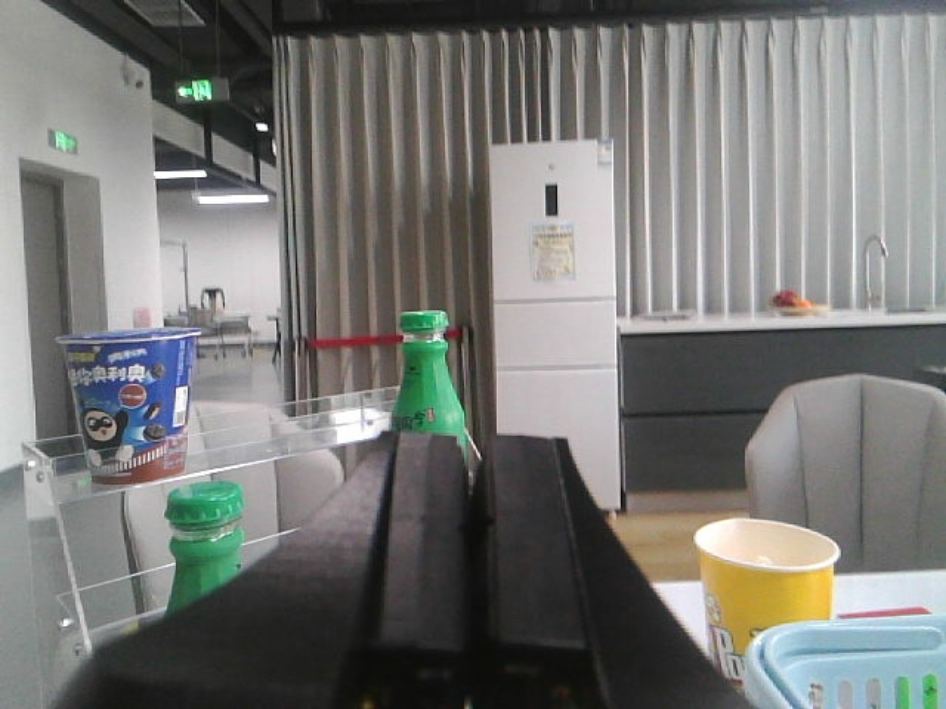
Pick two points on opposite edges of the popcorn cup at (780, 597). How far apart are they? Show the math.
Physical size ≈ 10.5 cm
Edge pixels: (705, 607), (831, 591)
Size in pixels = √((831 − 705)² + (607 − 591)²) = 127 px
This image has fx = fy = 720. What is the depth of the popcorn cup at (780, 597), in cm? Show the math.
Depth = focal length × physical size ÷ size in pixels = 720 × 10.5 ÷ 127 = 59.5 cm
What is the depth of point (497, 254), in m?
3.44
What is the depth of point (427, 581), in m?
0.08
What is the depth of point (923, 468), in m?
1.57
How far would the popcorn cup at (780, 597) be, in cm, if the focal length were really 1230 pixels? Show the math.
Depth = focal length × physical size ÷ size in pixels = 1230 × 10.5 ÷ 127 = 101.7 cm
